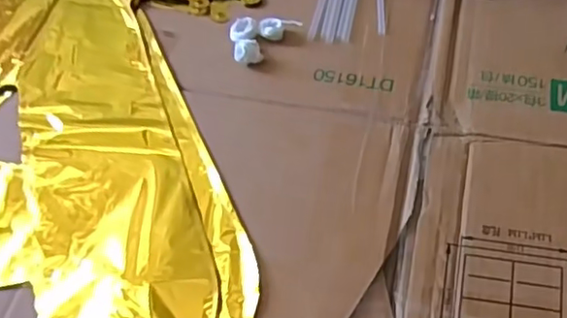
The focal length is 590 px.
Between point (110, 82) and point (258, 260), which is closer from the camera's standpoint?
point (258, 260)

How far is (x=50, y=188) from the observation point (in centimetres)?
45.4

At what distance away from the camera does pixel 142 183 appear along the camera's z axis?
447 mm

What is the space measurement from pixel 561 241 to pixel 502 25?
0.692 ft

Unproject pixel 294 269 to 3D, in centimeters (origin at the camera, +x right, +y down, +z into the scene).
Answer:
(0.8, 7.2, 39.0)

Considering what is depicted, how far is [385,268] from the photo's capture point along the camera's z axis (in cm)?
38.4

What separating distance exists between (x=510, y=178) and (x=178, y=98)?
26.0cm

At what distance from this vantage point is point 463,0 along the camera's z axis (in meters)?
0.522

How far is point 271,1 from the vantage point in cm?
55.1

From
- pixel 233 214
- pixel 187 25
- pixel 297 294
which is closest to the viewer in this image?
pixel 297 294

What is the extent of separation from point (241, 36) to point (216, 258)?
201 mm

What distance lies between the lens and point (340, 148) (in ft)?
1.448

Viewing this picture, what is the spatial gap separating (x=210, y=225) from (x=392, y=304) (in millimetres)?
135

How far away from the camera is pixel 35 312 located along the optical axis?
39.9 centimetres

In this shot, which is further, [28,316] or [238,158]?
[238,158]

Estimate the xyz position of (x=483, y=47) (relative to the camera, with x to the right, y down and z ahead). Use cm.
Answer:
(16.6, -9.3, 48.3)

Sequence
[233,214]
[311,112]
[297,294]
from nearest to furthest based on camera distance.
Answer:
[297,294], [233,214], [311,112]

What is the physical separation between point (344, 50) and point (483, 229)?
198mm

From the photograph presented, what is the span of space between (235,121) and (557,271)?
0.850 feet

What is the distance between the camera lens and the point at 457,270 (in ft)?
1.230

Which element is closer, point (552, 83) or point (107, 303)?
point (107, 303)

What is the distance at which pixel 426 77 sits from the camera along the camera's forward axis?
0.473m

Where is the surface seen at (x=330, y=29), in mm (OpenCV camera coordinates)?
(43, -109, 517)
